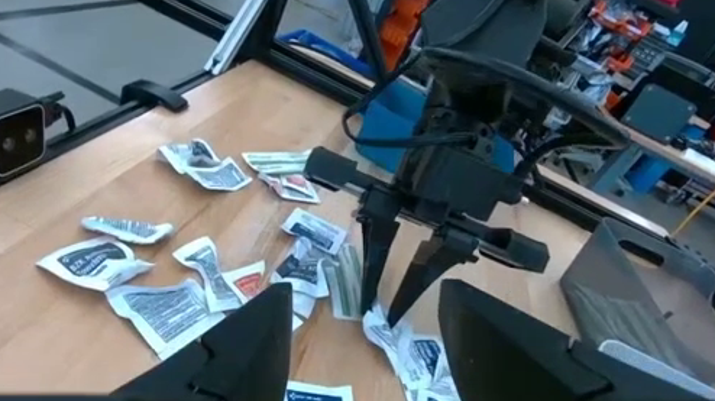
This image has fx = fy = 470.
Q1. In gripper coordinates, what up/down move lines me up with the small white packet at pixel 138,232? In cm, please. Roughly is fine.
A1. Down by 7 centimeters.

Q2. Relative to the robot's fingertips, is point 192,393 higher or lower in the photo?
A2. Lower.

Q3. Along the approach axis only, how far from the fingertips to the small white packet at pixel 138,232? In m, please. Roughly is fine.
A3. 0.20 meters.

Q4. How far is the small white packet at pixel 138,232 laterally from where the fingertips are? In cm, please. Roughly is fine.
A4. Left by 13 centimeters.

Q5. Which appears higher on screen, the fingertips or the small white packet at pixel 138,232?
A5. The small white packet at pixel 138,232.

